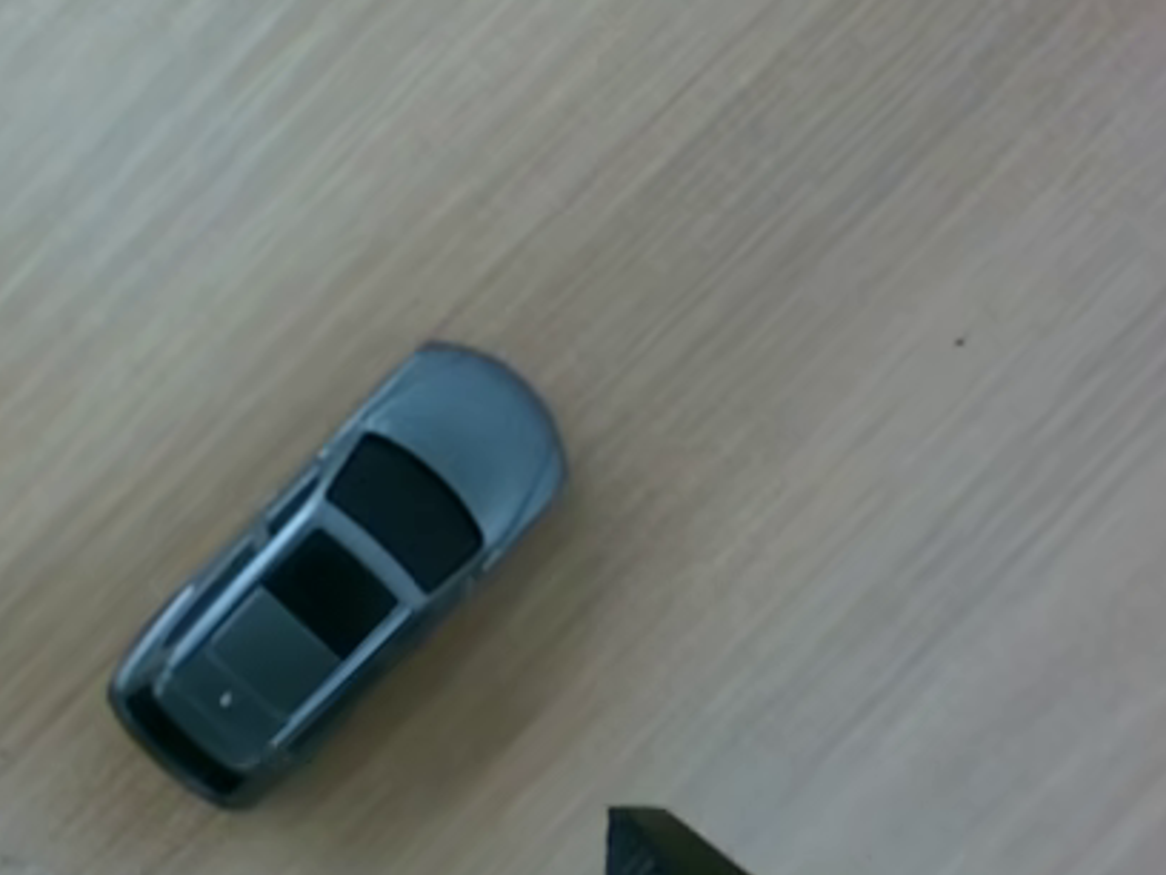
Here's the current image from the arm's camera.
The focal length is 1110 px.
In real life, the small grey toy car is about 6 cm long.
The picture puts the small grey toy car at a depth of 13 cm.
